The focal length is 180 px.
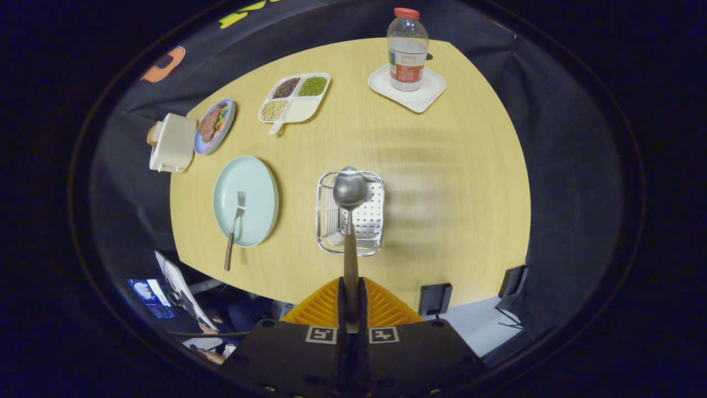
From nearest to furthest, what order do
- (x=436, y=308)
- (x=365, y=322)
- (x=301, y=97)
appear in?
(x=365, y=322) < (x=436, y=308) < (x=301, y=97)

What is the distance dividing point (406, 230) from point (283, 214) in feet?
0.74

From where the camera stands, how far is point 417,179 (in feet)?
0.90

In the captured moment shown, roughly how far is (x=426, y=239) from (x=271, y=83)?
0.59 m

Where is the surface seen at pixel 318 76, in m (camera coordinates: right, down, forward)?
(-0.092, -0.333, 0.301)

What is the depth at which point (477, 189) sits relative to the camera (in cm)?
25.5

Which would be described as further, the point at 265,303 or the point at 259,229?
the point at 265,303

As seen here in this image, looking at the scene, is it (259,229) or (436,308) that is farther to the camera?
(259,229)

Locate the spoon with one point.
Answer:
(349, 221)

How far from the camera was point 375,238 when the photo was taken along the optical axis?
0.911 ft

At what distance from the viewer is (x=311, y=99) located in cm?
30.3

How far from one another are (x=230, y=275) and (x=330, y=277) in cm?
31.2

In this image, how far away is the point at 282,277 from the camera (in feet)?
1.03

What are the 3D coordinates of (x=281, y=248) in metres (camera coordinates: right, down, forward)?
(-0.150, 0.105, 0.315)

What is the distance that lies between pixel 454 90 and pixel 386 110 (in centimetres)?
17.4

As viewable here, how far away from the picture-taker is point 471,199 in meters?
0.26

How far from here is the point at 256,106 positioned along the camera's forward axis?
350 mm

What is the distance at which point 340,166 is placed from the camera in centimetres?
30.0
